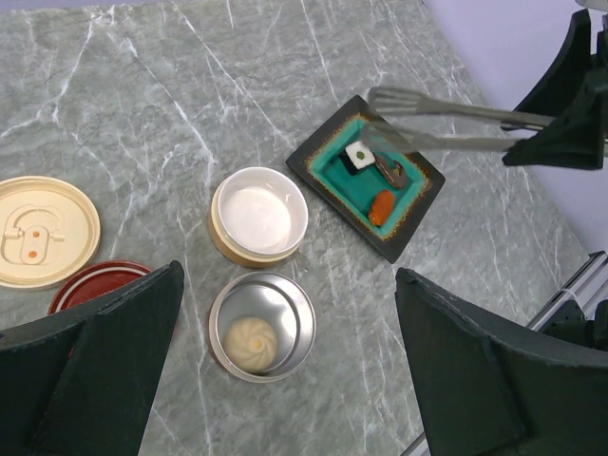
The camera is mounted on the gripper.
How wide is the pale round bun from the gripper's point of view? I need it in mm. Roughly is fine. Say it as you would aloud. Fifty-three millimetres
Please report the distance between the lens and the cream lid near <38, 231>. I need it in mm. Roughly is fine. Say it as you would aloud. Three hundred seventy-four millimetres
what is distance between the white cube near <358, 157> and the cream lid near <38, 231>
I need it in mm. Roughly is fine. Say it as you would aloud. Four hundred six millimetres
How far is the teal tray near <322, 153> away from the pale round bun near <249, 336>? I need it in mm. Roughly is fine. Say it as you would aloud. Two hundred eighty-five millimetres
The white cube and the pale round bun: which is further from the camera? The white cube
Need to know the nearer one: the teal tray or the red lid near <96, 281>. The red lid
